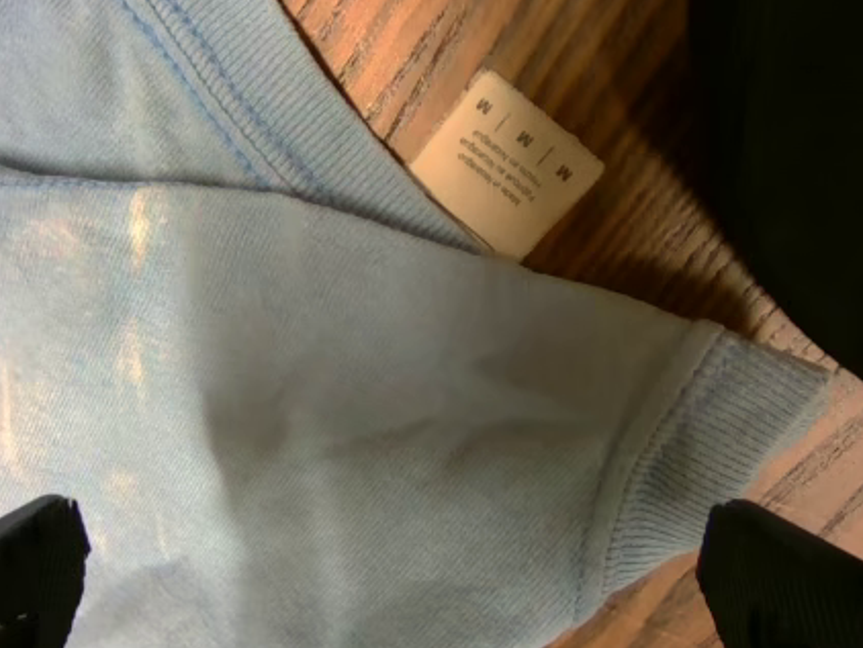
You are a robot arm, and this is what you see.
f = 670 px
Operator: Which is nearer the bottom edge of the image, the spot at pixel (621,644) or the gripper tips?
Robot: the spot at pixel (621,644)
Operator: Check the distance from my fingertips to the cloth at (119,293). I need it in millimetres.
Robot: 73 millimeters
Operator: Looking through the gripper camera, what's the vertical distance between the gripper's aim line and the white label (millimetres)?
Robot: up 43 millimeters
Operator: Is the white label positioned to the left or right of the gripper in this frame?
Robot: right
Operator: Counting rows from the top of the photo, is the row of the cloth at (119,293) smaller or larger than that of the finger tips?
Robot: smaller
